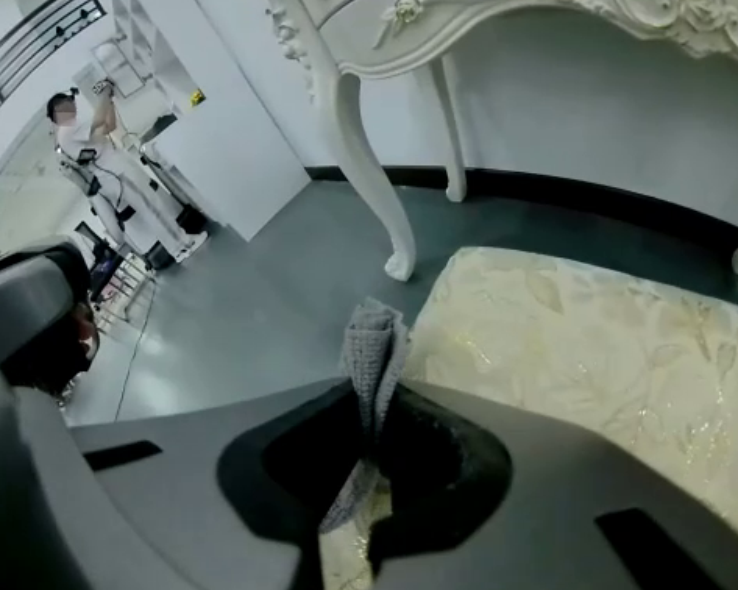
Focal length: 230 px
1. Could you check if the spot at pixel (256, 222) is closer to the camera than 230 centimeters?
Yes.
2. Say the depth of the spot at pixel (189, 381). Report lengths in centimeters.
Its depth is about 94.6 centimeters.
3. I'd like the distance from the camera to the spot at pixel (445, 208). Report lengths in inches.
Close to 30.6 inches.
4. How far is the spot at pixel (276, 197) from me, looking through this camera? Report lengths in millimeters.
Depth: 1297 millimeters.
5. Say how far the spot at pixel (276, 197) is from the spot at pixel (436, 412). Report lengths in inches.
Around 58.6 inches.
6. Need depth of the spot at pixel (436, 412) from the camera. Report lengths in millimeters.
Estimated at 76 millimeters.
